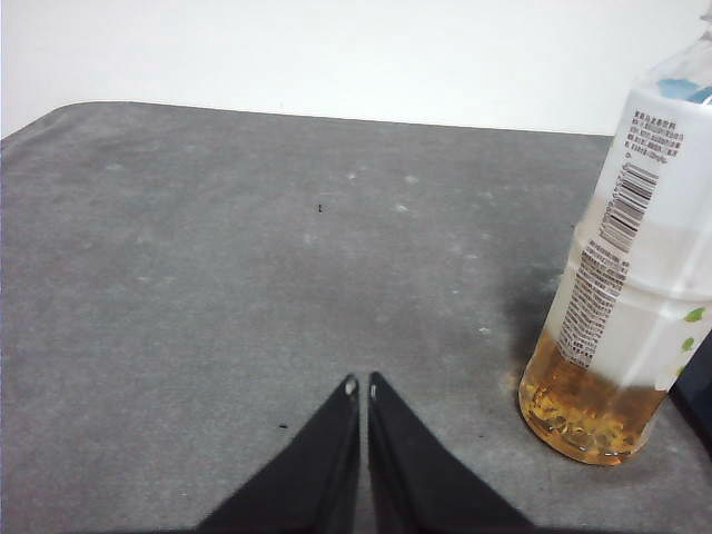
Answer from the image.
foreground pick, the spot at [462, 257] vs the spot at [87, 324]	The spot at [87, 324].
depth of the spot at [294, 260]	38.8 centimeters.
nearer to lens (the spot at [645, 115] / the spot at [56, 184])	The spot at [645, 115].
camera depth of the spot at [55, 363]	28.2 centimeters.
the spot at [611, 268] camera depth	20.2 centimeters.
